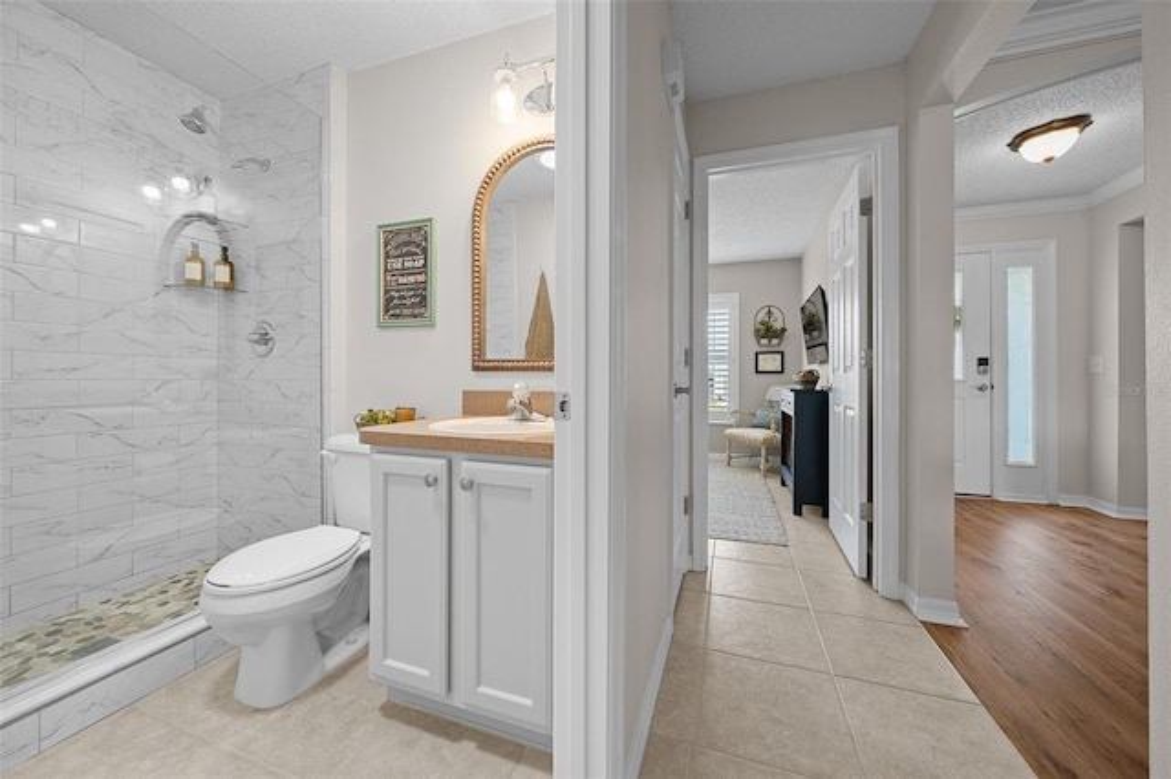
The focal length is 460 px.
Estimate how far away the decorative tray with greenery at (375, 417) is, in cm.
197.2
